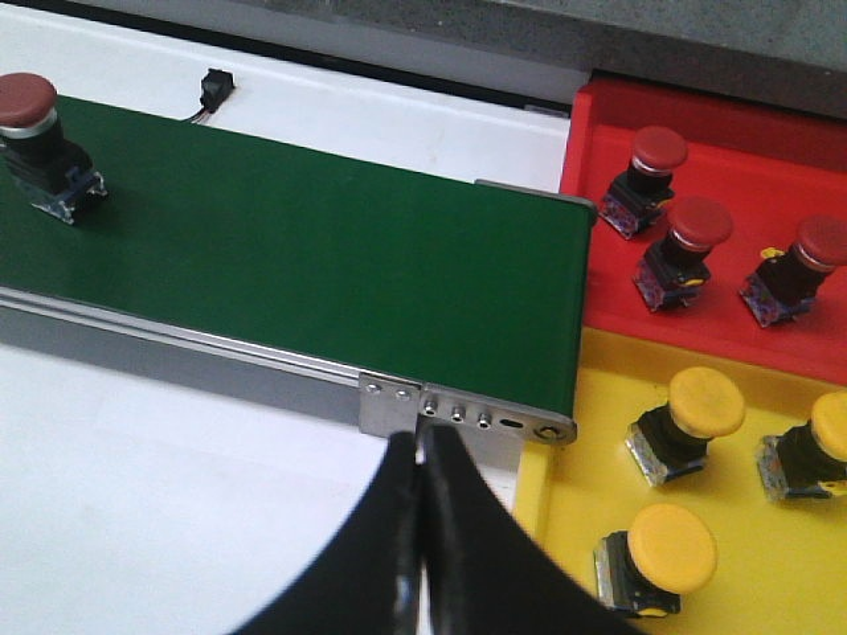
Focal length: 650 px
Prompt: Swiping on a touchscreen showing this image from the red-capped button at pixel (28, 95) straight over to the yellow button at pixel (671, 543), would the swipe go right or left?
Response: right

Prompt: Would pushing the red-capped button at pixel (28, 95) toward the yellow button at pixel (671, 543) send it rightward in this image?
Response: yes

